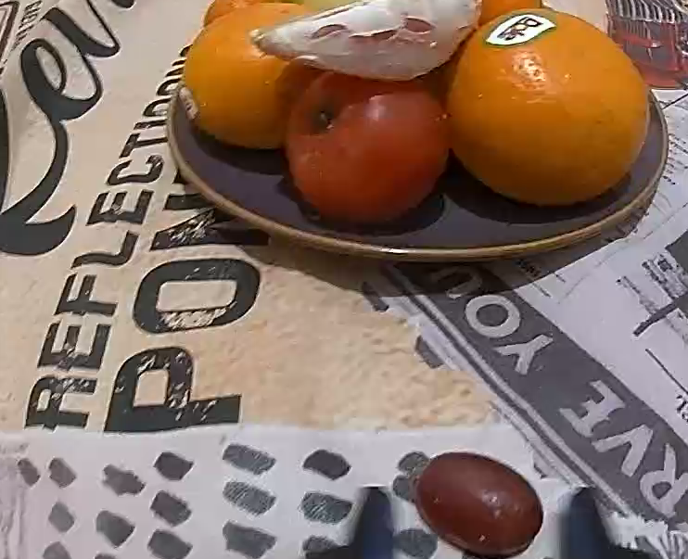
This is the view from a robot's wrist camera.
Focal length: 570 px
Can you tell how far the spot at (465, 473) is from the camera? About 11.1 cm
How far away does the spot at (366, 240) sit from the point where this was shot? About 16.0 cm
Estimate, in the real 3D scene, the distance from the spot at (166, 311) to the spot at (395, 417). About 7.5 cm
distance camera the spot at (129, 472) About 13.1 cm
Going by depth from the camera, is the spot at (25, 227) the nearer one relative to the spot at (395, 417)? No
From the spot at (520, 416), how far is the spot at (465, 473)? About 3.0 cm
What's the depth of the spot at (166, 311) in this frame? About 16.4 cm
